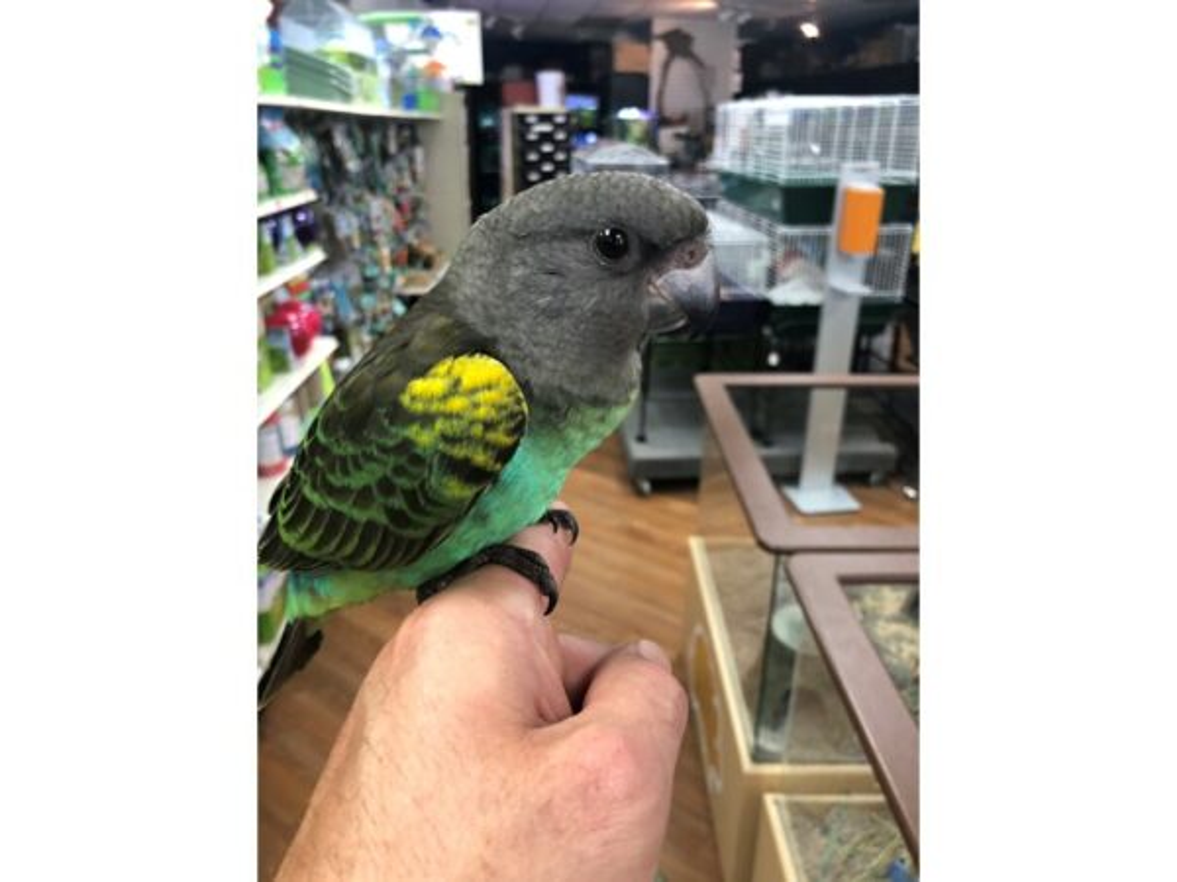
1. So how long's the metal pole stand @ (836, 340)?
122.0 cm
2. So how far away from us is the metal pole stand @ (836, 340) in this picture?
331.5 cm
